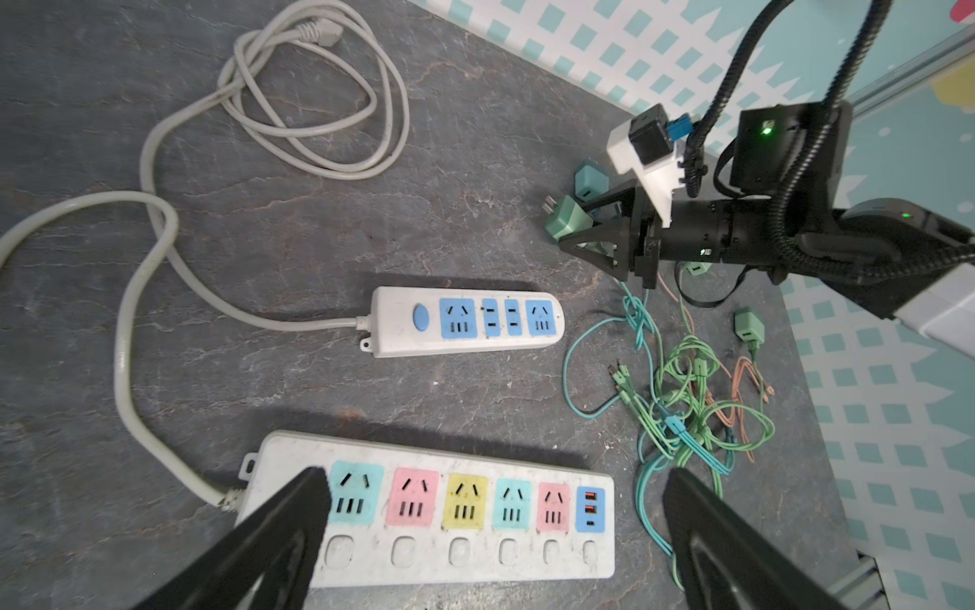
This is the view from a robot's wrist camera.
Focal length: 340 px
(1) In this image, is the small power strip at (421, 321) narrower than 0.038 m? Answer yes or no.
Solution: no
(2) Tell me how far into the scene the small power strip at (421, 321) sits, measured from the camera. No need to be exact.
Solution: 11 in
